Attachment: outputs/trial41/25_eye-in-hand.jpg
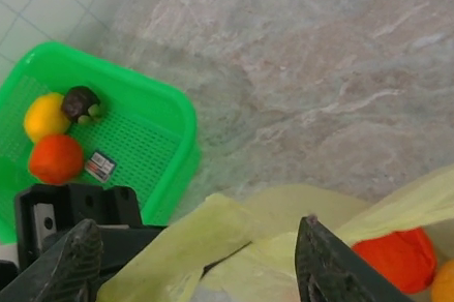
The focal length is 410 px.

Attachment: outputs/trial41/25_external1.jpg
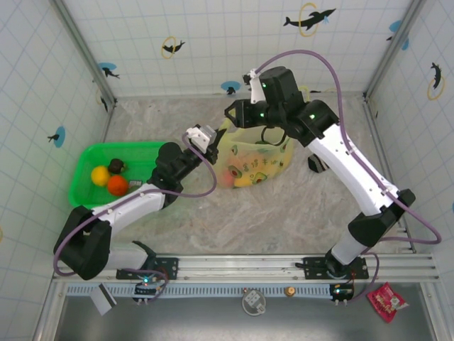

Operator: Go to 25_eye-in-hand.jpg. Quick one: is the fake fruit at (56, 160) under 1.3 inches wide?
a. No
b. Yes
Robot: a
